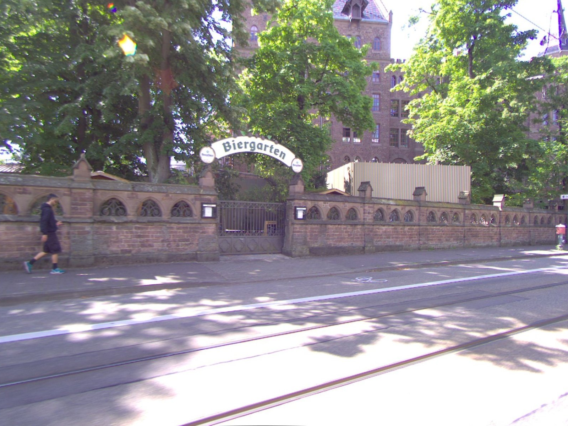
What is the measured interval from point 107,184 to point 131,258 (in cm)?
210

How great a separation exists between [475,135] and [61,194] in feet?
78.5

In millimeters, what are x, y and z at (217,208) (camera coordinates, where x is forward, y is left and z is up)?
(11396, 2214, 125)

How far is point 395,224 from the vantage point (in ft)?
51.9

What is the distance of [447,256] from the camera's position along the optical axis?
1392 cm

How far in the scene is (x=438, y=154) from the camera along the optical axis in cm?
2458

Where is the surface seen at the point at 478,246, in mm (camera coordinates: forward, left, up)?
(17829, -9560, -1617)

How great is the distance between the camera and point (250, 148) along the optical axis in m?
11.9

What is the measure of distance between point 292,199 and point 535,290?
292 inches

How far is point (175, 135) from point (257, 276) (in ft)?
25.3

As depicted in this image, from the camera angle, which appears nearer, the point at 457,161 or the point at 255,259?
the point at 255,259

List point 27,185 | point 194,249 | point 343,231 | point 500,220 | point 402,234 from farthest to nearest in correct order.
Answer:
point 500,220
point 402,234
point 343,231
point 194,249
point 27,185

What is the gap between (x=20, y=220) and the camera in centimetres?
823

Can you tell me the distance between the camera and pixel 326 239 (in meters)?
13.6

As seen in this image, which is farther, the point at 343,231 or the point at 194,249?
the point at 343,231

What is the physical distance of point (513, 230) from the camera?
21.6m

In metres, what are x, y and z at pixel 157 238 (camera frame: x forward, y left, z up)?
(10.07, 3.71, -0.72)

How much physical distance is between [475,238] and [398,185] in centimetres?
484

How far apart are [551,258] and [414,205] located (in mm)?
5454

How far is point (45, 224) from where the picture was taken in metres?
7.93

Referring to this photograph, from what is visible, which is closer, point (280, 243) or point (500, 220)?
point (280, 243)

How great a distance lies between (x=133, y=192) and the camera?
384 inches

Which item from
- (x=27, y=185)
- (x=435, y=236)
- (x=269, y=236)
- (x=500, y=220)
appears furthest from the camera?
(x=500, y=220)
